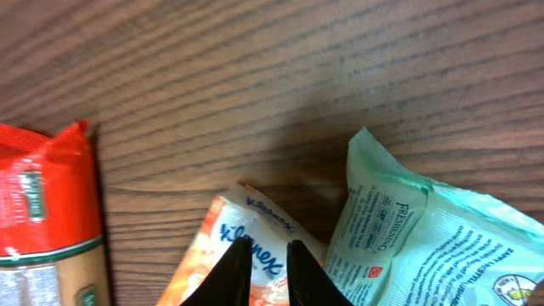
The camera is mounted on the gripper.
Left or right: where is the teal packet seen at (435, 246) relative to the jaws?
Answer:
Right for the teal packet seen at (435, 246).
